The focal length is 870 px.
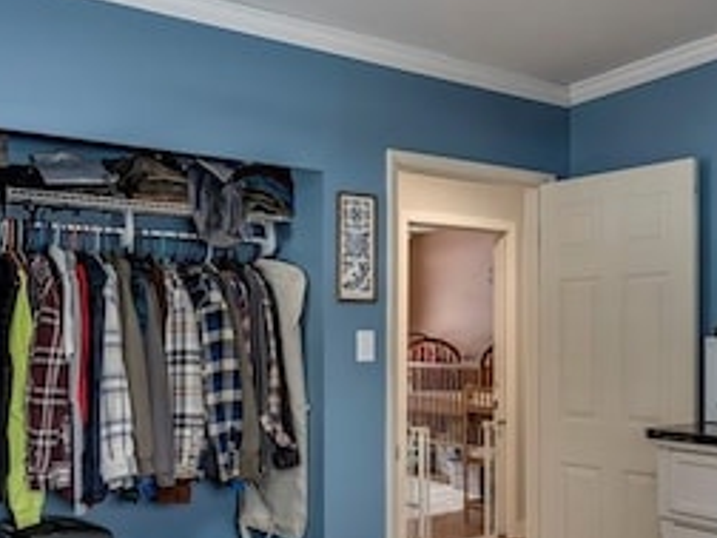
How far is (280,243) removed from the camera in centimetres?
360

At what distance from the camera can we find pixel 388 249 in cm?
354

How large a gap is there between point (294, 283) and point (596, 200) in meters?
1.29

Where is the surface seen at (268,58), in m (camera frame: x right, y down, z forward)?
(-0.30, -0.74, 3.35)

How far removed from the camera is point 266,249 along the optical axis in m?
3.57

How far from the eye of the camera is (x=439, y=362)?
7140 millimetres

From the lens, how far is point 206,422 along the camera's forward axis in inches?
124

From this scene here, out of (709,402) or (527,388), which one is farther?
(527,388)

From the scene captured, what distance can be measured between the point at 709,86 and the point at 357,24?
1.38 metres

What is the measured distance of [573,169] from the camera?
4.03 metres

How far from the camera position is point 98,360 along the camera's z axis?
2.99 m

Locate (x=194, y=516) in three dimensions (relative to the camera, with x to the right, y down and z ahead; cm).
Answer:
(-62, 98, 347)

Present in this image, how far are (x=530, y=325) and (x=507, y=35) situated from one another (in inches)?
50.2

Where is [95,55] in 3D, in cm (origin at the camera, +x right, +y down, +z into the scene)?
(-81, -66, 305)

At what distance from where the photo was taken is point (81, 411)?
2918 millimetres

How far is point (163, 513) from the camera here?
3.40m

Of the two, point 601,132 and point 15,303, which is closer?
point 15,303

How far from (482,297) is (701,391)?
12.7ft

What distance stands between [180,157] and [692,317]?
198 cm

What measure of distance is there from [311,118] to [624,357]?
1.53 metres

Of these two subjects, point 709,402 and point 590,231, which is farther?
point 590,231
